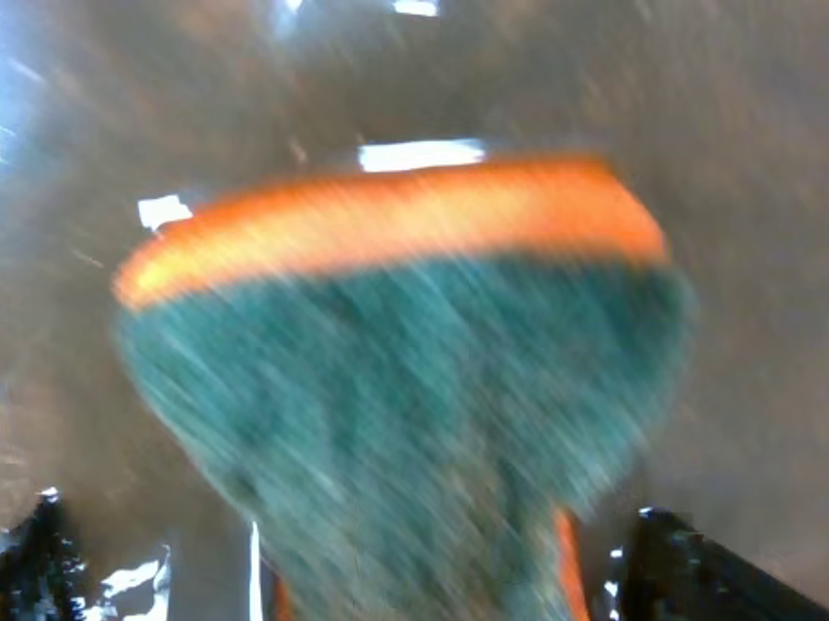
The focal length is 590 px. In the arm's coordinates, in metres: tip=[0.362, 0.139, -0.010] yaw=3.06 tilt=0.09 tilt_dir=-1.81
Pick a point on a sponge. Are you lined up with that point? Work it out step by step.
Sponge: pixel (402, 334)
Spot straight below the gripper: (348, 535)
Error right in the picture ≈ 0.006 m
Error up in the picture ≈ 0.040 m
Picture right, in the arm's axes = (cos(yaw), sin(yaw)) = (cos(3.06), sin(3.06)) = (-0.997, 0.082)
Picture up, in the arm's axes = (-sin(yaw), cos(yaw)) = (-0.082, -0.997)
Move = error right × picture right + error up × picture up = 0.006 × (-0.997, 0.082) + 0.040 × (-0.082, -0.997) = (-0.009, -0.039) m
Goal = tip + move = (0.362, 0.139) + (-0.009, -0.039) = (0.353, 0.100) m
Length of the move = √((-0.009)² + (-0.039)²) = 0.040 m
Lined up (within 0.02 m)? 0.040 ≥ 0.02, so no
